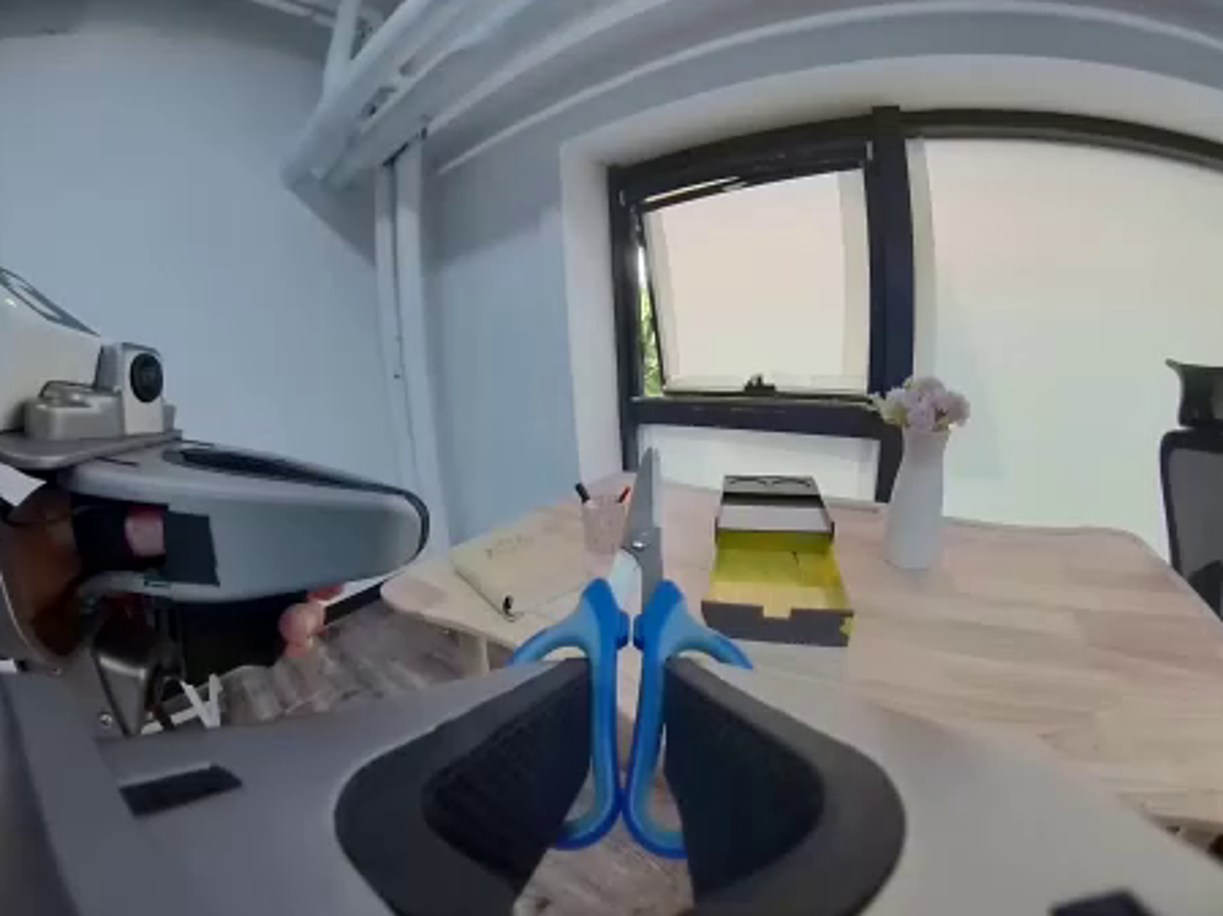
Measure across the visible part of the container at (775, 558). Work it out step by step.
Actual span: about 21.2 cm
Opposite edges: (713, 561), (835, 561)
Span in pixels = 835 - 713 = 122 px
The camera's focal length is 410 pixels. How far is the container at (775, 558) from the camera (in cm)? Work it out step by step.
Distance = focal length * actual span / span in pixels = 410 * 21.2 / 122 = 71.2 cm
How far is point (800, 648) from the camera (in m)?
0.47
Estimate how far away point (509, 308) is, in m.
1.41
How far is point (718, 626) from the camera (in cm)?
49.9
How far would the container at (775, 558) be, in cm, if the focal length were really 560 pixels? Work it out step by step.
Distance = focal length * actual span / span in pixels = 560 * 21.2 / 122 = 97.3 cm
